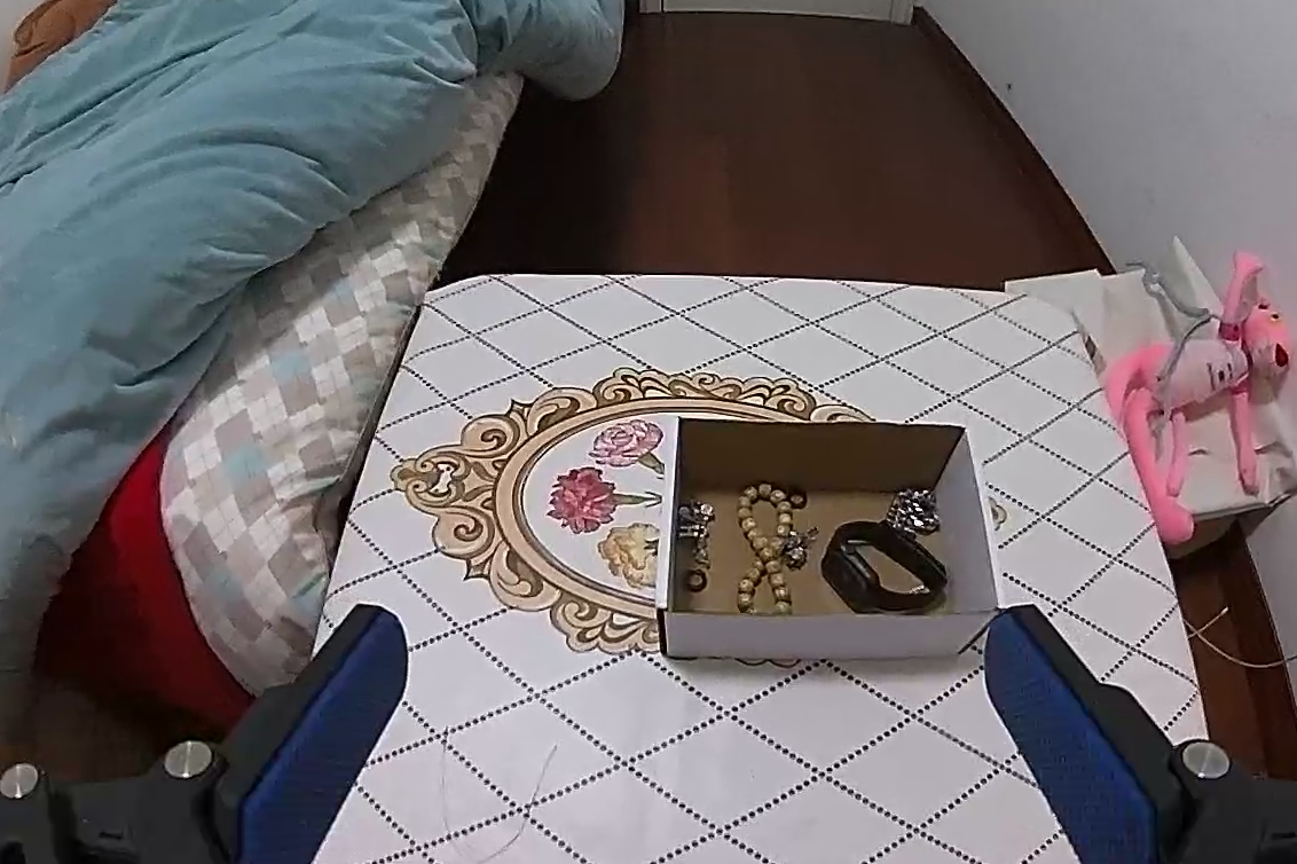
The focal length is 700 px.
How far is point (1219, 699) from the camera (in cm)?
73.1
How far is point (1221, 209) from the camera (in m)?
0.827
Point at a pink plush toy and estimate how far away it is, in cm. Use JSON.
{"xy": [1153, 383], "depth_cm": 80.4}
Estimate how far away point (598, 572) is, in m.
0.416
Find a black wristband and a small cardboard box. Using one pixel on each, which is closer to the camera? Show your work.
Black wristband: pixel (847, 568), depth ≈ 38.8 cm
Small cardboard box: pixel (847, 465), depth ≈ 43.0 cm
Comparison: 38.8 < 43.0
Closer to the camera: black wristband
